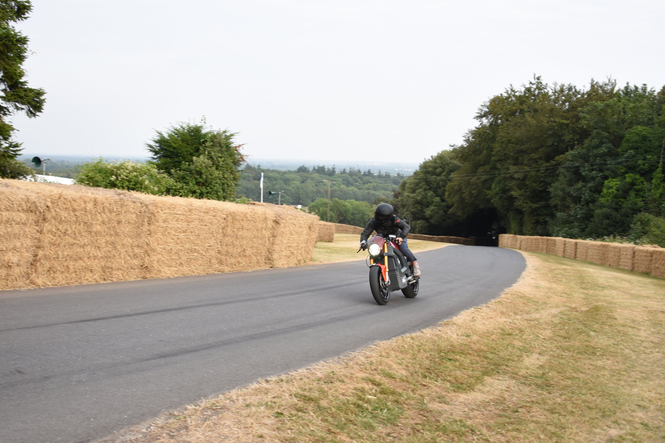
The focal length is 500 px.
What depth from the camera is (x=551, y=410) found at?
13.6ft

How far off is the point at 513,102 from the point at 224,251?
162ft

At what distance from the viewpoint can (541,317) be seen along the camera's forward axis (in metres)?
8.22

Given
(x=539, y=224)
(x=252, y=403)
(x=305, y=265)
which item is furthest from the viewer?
(x=539, y=224)

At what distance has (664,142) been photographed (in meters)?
37.5

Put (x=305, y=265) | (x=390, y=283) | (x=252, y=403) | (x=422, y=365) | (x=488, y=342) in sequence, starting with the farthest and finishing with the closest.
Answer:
(x=305, y=265) → (x=390, y=283) → (x=488, y=342) → (x=422, y=365) → (x=252, y=403)

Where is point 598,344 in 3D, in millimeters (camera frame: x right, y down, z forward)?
(3512, 1622, 6617)

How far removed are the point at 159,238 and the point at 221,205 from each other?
2232mm

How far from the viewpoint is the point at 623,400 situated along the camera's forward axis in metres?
4.52

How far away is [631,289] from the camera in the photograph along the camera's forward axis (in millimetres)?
13375

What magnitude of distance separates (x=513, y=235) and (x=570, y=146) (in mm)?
10755

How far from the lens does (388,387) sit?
435 centimetres

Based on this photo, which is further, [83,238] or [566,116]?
[566,116]

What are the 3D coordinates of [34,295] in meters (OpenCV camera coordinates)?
(-4.44, 1.11, 7.49)

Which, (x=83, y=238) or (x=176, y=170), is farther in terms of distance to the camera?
(x=176, y=170)

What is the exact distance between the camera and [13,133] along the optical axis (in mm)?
22172

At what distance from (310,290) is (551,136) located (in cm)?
4406

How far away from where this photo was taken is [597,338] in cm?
698

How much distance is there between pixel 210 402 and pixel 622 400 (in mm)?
3626

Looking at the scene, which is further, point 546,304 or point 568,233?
point 568,233

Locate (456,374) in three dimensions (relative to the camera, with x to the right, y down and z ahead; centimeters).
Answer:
(121, 150, 490)

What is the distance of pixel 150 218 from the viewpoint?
34.2ft

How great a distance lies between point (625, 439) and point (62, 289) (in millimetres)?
7993
